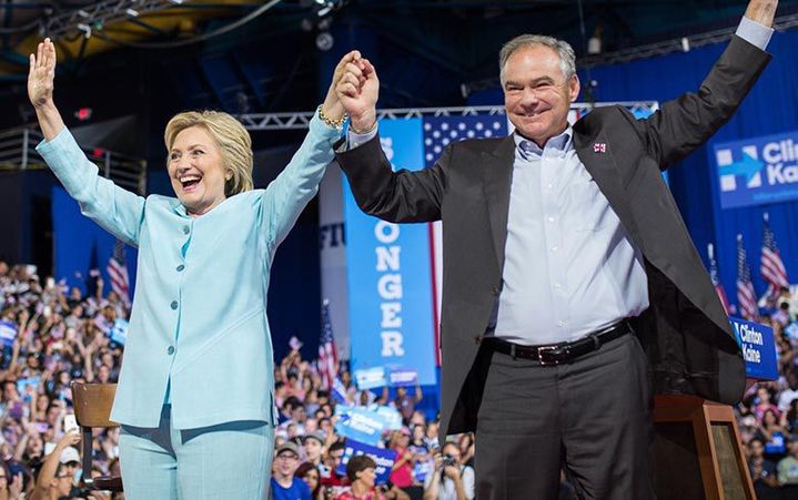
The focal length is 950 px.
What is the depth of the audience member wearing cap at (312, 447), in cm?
715.2
